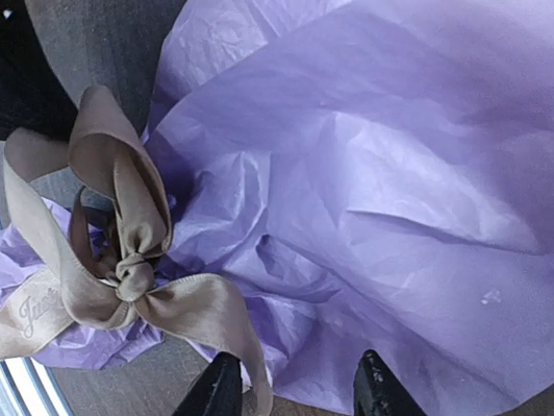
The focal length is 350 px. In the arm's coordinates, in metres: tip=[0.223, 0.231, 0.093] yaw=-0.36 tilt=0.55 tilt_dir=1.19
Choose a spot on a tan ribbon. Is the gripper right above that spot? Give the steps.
Tan ribbon: pixel (104, 292)
Where the gripper would land: (294, 307)
Error right in the picture ≈ -0.063 m
Error up in the picture ≈ 0.019 m
Picture right, in the arm's axes = (cos(yaw), sin(yaw)) = (cos(-0.36), sin(-0.36)) = (0.936, -0.352)
Picture up, in the arm's axes = (-sin(yaw), cos(yaw)) = (0.352, 0.936)
Move = error right × picture right + error up × picture up = -0.063 × (0.936, -0.352) + 0.019 × (0.352, 0.936) = (-0.052, 0.040) m
Goal = tip + move = (0.223, 0.231) + (-0.052, 0.040) = (0.171, 0.271) m
Distance to move = √((-0.052)² + 0.040²) = 0.066 m
Lined up (within 0.02 m)? 0.066 ≥ 0.02, so no
